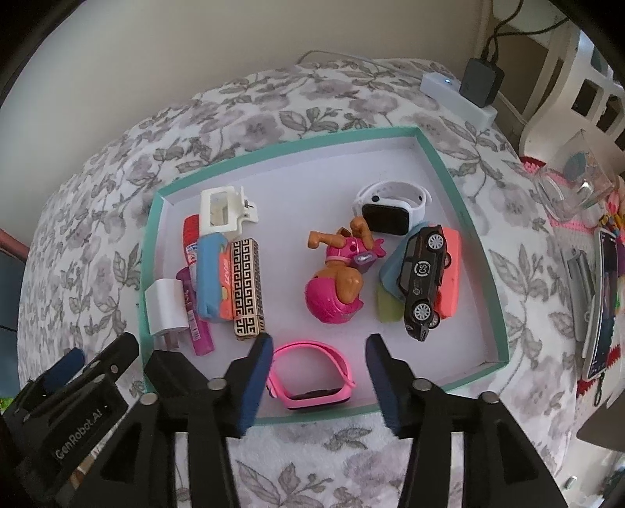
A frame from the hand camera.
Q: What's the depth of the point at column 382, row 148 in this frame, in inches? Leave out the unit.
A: 8.6
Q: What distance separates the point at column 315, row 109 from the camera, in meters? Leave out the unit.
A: 0.255
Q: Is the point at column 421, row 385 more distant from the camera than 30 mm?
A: yep
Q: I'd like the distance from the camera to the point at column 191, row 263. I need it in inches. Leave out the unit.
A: 7.4
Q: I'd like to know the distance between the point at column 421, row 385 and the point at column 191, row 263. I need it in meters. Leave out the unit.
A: 0.191
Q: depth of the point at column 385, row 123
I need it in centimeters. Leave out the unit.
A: 23.6
